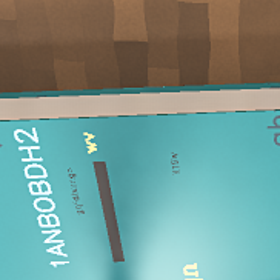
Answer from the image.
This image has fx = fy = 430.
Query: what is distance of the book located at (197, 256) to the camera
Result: 11.0 centimetres.
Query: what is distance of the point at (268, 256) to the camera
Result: 10.5 centimetres.
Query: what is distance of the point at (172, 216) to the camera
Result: 10.8 centimetres.
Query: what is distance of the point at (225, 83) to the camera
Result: 12.5 centimetres.
